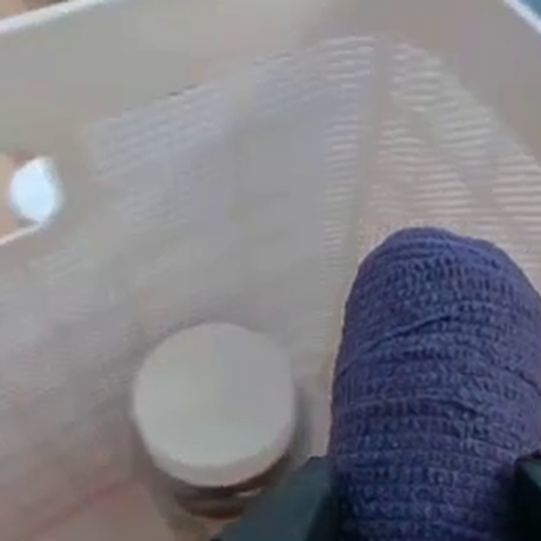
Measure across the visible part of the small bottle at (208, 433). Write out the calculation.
Actual size ≈ 4.8 cm
Opposite edges: (146, 452), (298, 408)
Apparent size = sqrt((298 - 146)^2 + (452 - 408)^2) = 158 px
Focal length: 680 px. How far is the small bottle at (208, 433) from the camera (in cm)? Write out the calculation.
Distance from the camera = focal length * actual size / apparent size = 680 * 4.8 / 158 = 20.7 cm
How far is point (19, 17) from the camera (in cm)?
14.2
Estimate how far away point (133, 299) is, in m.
0.22
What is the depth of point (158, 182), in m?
0.19
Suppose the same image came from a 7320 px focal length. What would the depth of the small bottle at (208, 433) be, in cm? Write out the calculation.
Distance from the camera = focal length * actual size / apparent size = 7320 * 4.8 / 158 = 222.4 cm
